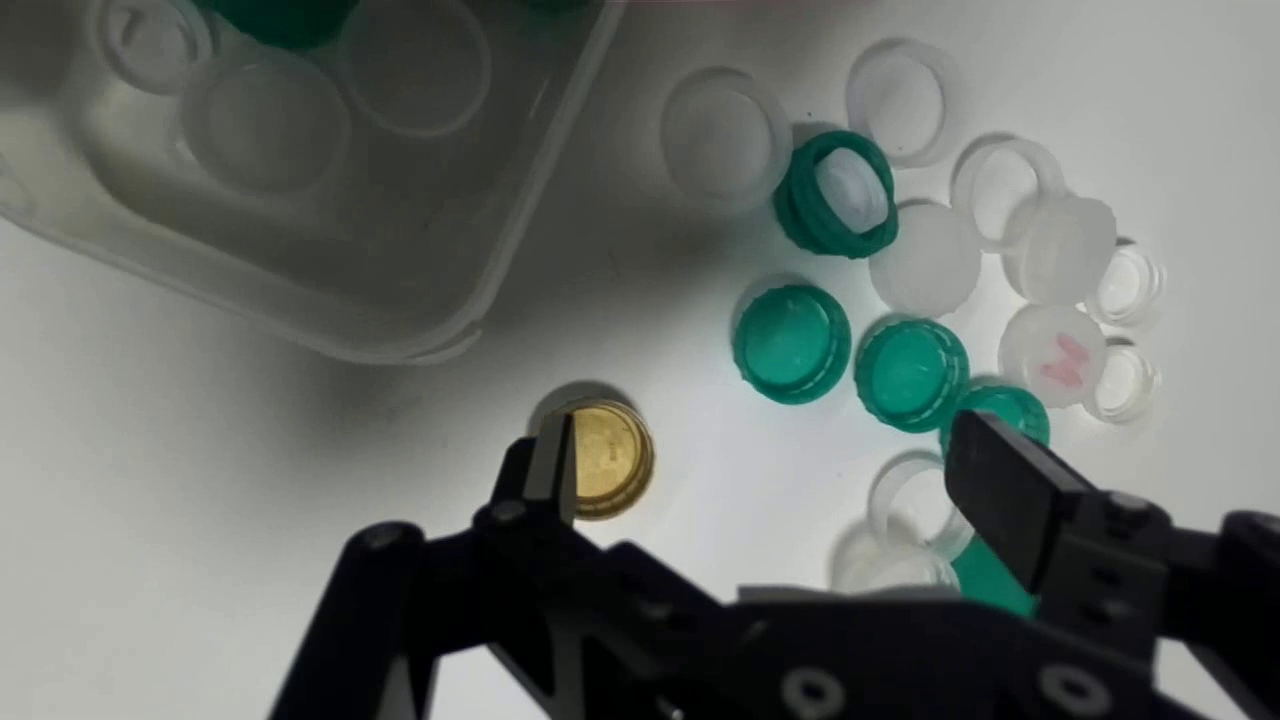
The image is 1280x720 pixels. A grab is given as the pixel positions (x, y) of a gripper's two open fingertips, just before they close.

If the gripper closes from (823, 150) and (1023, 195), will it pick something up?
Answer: No

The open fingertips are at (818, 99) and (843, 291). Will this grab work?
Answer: Yes

